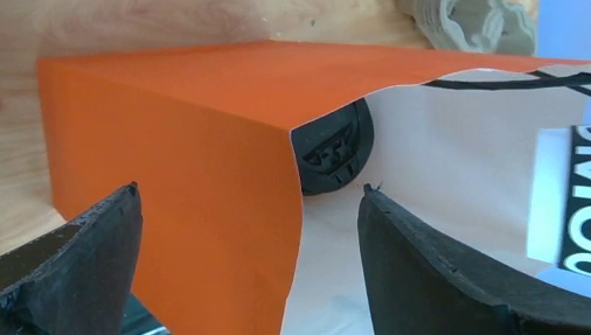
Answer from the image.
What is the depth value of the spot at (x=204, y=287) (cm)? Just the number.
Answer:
20.1
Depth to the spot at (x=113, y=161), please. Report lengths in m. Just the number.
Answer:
0.251
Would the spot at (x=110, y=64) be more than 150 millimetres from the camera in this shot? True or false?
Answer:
true
